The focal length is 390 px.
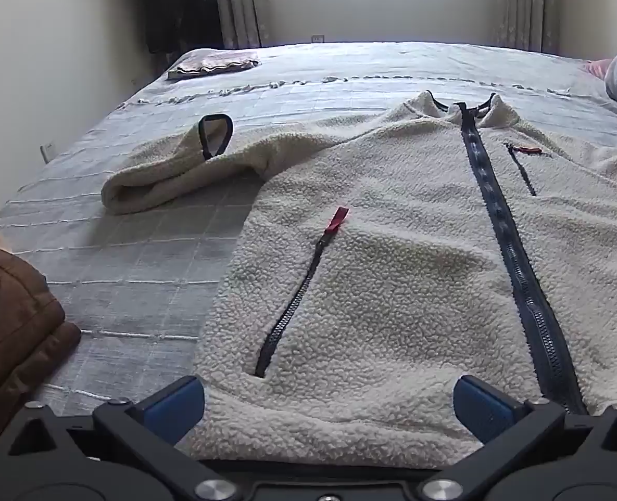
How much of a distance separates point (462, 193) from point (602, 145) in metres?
0.421

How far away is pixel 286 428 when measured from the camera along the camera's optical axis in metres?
0.211

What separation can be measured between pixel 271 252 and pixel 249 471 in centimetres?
20.9

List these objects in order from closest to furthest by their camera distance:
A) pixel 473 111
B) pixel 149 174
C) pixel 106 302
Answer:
pixel 106 302 → pixel 149 174 → pixel 473 111

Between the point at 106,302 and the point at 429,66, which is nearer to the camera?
the point at 106,302

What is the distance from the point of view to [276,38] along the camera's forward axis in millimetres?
2343

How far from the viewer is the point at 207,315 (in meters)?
0.311

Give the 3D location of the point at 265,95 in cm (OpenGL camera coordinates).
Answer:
(-10.4, 37.2, -87.0)

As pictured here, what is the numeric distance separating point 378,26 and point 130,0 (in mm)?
1573

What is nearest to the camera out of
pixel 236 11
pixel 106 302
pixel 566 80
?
pixel 106 302

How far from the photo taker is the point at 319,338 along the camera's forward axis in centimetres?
27.8

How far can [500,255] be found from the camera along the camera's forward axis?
1.052 ft

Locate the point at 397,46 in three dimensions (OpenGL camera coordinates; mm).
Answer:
(343, 833, -1380)

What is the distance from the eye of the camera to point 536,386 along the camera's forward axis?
0.208m

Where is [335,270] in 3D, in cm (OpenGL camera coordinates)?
(2.3, -1.7, -32.7)

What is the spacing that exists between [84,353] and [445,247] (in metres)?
0.338

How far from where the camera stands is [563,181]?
0.421 m

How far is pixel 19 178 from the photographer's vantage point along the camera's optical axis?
1232 millimetres

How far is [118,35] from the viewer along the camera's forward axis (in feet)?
5.802

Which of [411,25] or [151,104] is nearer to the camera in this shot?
[151,104]

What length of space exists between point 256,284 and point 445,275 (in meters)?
0.162

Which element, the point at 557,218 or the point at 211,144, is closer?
the point at 557,218

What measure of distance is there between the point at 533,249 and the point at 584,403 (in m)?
0.168
